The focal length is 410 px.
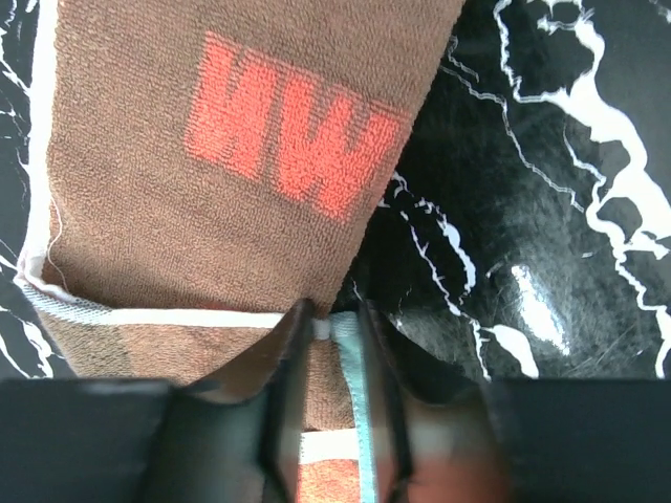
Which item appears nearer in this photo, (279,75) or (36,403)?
(36,403)

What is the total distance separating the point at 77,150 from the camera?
0.145 metres

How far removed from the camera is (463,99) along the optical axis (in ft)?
0.389

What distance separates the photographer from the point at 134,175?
143 mm

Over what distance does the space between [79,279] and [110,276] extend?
0.016m

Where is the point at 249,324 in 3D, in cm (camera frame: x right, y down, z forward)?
(-3.3, 2.5, 15.0)

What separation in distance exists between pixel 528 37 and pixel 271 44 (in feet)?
0.233

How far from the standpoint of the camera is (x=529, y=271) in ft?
0.434

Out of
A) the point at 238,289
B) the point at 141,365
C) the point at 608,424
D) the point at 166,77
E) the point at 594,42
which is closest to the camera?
the point at 608,424

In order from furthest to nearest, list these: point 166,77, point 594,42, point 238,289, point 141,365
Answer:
1. point 141,365
2. point 238,289
3. point 166,77
4. point 594,42

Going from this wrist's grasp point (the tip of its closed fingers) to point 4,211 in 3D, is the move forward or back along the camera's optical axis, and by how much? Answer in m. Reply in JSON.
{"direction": "forward", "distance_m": 0.031}

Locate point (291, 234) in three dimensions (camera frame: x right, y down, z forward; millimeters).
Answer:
(-16, -7, 137)

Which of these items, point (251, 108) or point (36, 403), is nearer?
point (36, 403)

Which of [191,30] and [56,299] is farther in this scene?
[56,299]

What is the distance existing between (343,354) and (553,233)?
8.2 centimetres

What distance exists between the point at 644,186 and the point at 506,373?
75mm

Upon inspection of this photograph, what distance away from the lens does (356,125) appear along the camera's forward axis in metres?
0.119

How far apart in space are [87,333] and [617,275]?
0.195 meters

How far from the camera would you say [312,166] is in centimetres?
12.7

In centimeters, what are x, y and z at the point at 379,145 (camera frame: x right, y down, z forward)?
(1.1, -3.2, 12.0)

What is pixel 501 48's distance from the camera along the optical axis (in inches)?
4.40

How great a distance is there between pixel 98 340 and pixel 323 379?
0.095 m

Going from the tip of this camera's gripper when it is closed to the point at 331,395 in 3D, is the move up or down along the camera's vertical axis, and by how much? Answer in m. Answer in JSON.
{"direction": "down", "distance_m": 0.034}

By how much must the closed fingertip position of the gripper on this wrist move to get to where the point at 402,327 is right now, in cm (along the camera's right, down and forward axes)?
(2.5, 0.7, 0.2)

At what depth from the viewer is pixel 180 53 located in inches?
4.91

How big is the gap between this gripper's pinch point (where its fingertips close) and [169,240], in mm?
66

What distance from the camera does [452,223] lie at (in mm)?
133
